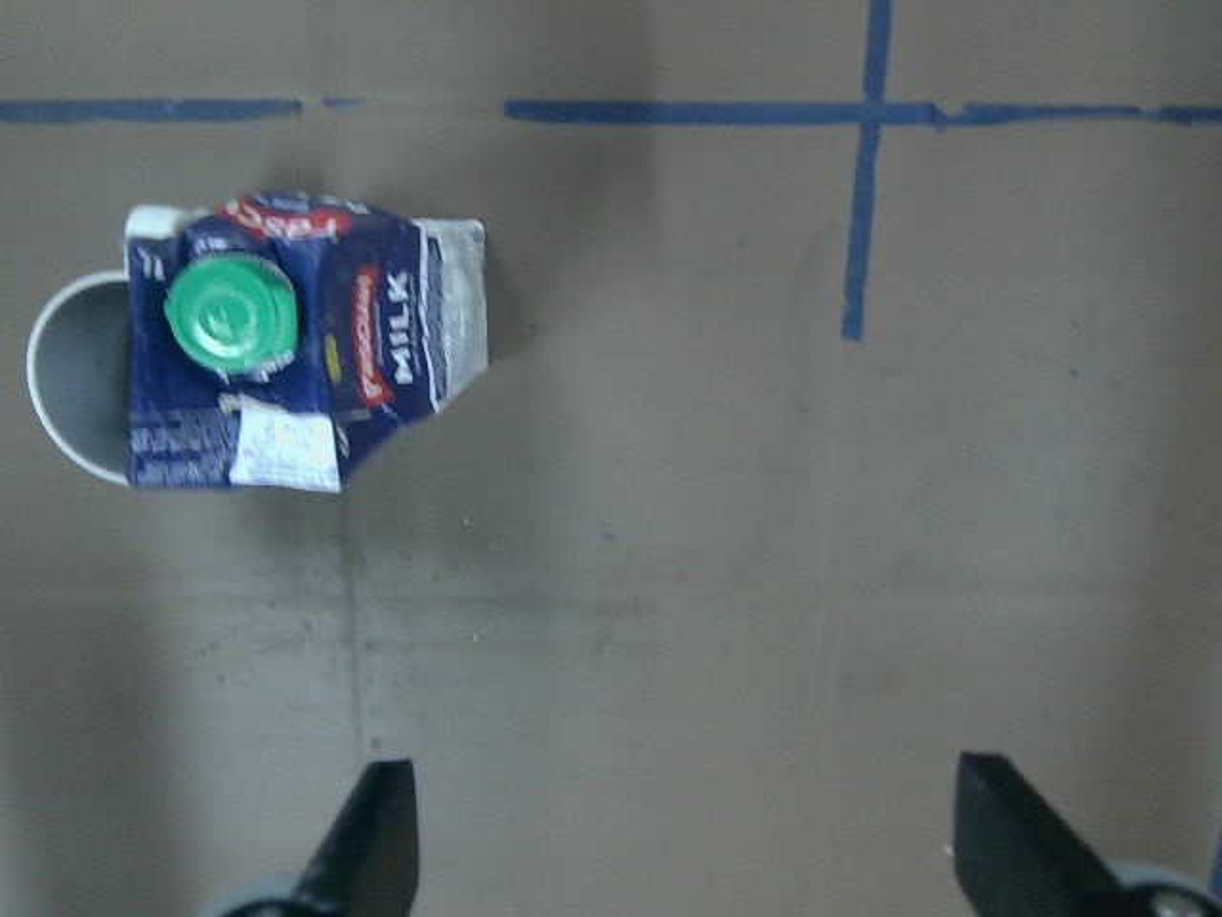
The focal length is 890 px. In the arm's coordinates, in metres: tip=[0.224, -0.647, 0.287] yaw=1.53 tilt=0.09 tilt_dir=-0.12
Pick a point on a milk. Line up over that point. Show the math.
Milk: at (285, 375)
Where the gripper would land: (647, 468)
Error right in the picture ≈ -0.102 m
Error up in the picture ≈ 0.067 m
Picture right, in the arm's axes = (cos(yaw), sin(yaw)) = (cos(1.53), sin(1.53)) = (0.041, 0.999)
Picture up, in the arm's axes = (-sin(yaw), cos(yaw)) = (-0.999, 0.041)
Move = error right × picture right + error up × picture up = -0.102 × (0.041, 0.999) + 0.067 × (-0.999, 0.041) = (-0.071, -0.099) m
New position = tip + move = (0.224, -0.647) + (-0.071, -0.099) = (0.153, -0.746) m
Distance to move = √((-0.071)² + (-0.099)²) = 0.122 m
Lined up to begin with (within 0.02 m)? 0.122 ≥ 0.02, so no
